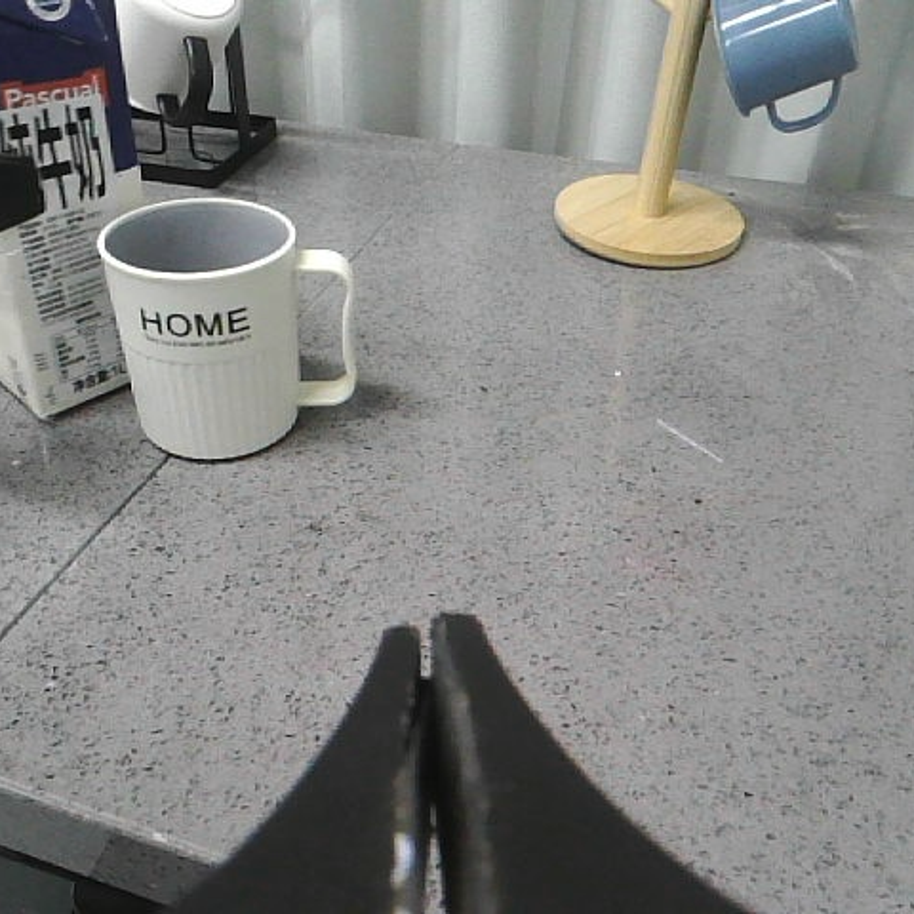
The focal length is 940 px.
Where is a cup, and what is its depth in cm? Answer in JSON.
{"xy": [219, 296], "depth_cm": 38.0}
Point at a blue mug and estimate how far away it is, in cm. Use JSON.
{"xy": [783, 46], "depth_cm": 53.5}
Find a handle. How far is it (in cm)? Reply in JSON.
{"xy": [334, 391], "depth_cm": 45.5}
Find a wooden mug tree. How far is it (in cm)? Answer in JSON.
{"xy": [642, 219], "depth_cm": 63.1}
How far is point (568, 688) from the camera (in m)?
0.332
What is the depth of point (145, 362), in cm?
40.4
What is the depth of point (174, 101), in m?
0.661
